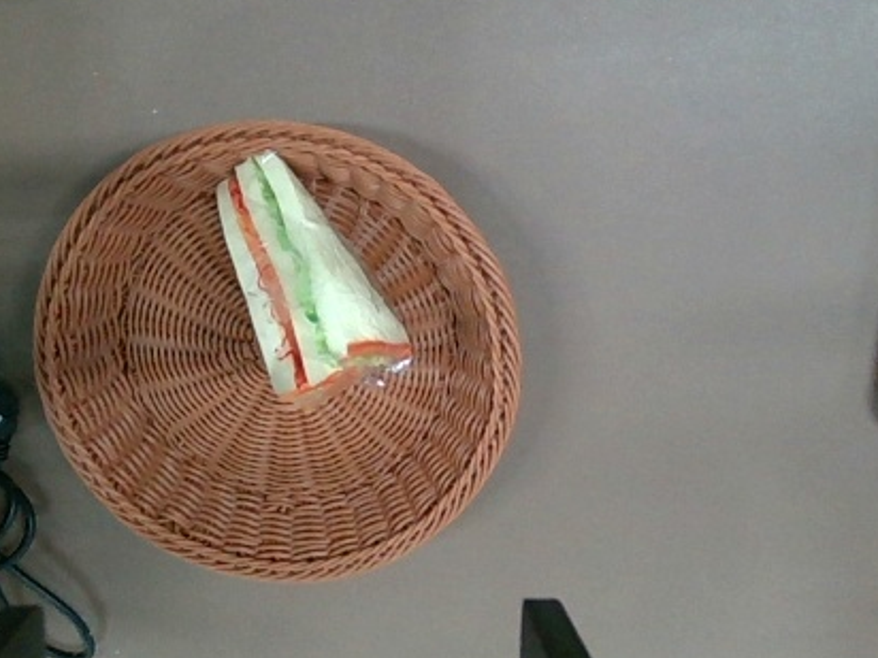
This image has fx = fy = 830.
### 180 millimetres wide hole, the round reddish-brown basket pass or not
True or false?
False

### Please tell me the depth of the round reddish-brown basket as seen from the camera.
Approx. 539 millimetres

### Give me the range from the camera to the sandwich.
Approx. 430 millimetres

